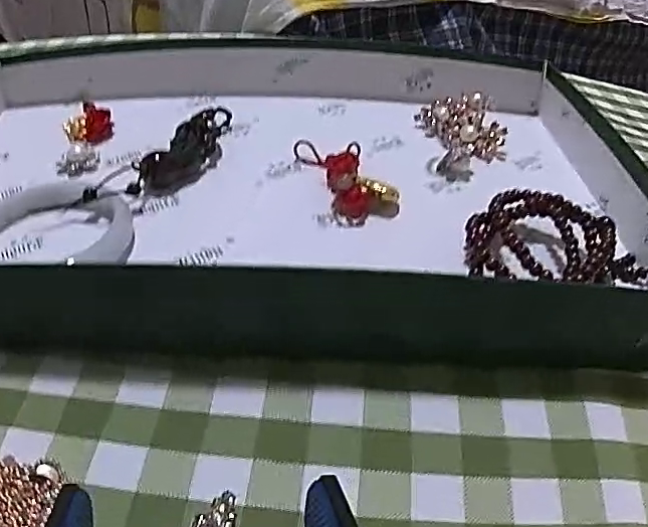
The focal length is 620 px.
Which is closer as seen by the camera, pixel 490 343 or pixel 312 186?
pixel 490 343

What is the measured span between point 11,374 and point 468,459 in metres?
0.14

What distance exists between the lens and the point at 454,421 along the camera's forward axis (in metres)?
0.17

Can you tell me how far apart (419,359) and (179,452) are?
0.256ft

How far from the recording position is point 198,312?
0.567 ft

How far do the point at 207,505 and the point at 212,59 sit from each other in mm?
260

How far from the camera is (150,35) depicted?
2.097 ft

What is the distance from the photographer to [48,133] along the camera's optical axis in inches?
12.02

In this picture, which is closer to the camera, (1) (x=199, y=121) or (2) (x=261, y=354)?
(2) (x=261, y=354)

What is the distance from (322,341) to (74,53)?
0.25 metres

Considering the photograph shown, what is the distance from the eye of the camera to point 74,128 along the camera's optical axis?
0.30m

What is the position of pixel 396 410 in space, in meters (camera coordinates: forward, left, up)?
(0.175, -0.022, -0.042)

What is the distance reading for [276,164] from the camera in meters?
0.28

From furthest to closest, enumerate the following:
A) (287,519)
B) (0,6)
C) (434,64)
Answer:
(0,6)
(434,64)
(287,519)

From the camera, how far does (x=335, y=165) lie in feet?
0.87

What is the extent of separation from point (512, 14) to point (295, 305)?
66.1cm

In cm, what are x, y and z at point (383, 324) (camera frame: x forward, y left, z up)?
(17.7, -1.7, -1.7)

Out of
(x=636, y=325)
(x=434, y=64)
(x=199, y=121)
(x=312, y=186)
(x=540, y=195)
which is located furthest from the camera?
(x=434, y=64)

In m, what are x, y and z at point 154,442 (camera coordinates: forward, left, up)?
(0.159, 0.046, -0.049)

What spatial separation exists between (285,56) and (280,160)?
0.09m

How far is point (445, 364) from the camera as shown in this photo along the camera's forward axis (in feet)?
0.62

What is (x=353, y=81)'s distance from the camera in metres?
0.34

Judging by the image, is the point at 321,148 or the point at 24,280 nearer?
the point at 24,280
